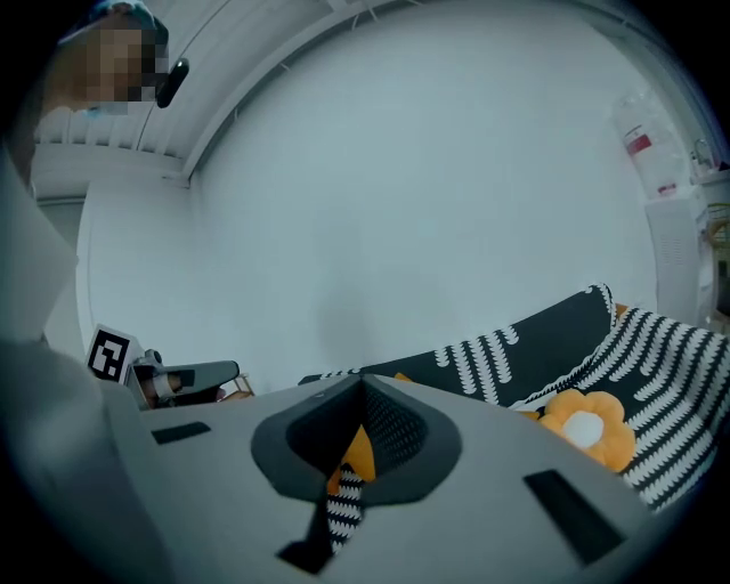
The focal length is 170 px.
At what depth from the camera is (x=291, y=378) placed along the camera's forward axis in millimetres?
958

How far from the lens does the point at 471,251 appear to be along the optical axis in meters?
0.540

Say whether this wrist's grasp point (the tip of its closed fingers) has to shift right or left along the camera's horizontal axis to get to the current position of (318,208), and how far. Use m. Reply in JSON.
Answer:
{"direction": "left", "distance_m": 0.201}

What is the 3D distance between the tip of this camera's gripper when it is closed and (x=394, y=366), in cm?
63.7

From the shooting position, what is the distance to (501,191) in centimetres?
46.3

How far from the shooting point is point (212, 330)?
107.7 centimetres

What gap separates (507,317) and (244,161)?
170.2 cm

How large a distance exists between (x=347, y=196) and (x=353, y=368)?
77.3 centimetres

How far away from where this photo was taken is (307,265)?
2.581 feet

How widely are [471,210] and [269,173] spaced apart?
3.396 feet

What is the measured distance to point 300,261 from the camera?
800mm

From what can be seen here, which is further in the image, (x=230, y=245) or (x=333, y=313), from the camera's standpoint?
(x=230, y=245)

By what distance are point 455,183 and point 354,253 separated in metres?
0.473

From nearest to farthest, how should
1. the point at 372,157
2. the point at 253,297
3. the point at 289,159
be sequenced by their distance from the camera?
the point at 372,157
the point at 289,159
the point at 253,297

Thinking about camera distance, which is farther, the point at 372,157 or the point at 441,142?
the point at 372,157

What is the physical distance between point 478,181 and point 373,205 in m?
0.403

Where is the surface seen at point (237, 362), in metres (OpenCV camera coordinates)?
(-1.032, 0.592, 1.153)

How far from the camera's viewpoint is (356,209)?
0.664 m

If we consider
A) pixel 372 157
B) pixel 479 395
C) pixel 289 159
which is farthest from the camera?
pixel 289 159

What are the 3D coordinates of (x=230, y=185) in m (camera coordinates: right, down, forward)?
(-0.974, -0.760, 0.951)

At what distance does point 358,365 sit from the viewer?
0.764 metres

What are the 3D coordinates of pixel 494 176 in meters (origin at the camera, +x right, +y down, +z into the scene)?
(0.464, -0.405, 0.461)

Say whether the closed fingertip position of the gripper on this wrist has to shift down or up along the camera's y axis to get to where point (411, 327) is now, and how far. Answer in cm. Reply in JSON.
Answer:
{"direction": "down", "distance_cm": 9.9}

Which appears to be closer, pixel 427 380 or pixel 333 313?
pixel 427 380

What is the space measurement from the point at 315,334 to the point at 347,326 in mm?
193

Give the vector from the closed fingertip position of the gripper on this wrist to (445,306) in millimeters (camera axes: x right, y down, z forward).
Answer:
(304, 9, 493)

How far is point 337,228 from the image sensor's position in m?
0.707
